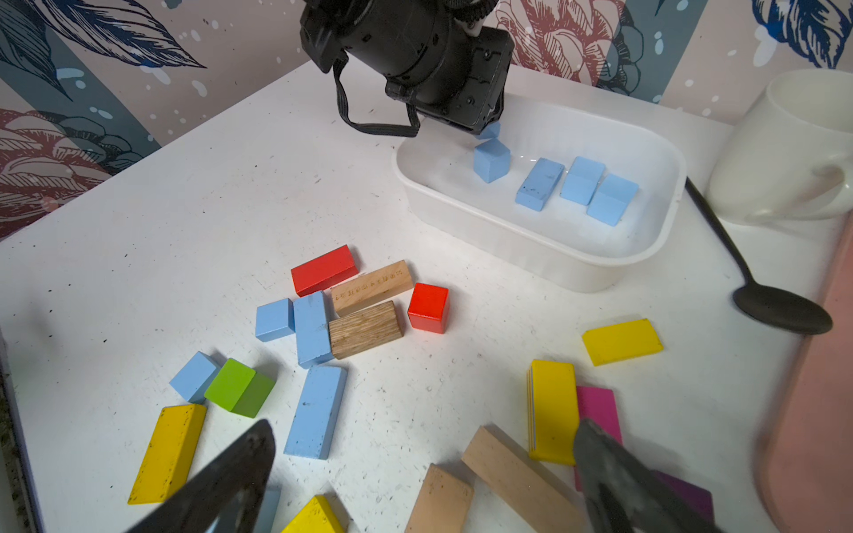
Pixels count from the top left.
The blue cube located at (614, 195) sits 28.3 cm from the camera.
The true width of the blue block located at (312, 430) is 3.2 cm.
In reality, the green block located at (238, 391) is 4.0 cm wide.
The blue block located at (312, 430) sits 22.0 cm from the camera.
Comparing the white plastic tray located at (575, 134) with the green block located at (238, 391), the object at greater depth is the white plastic tray.
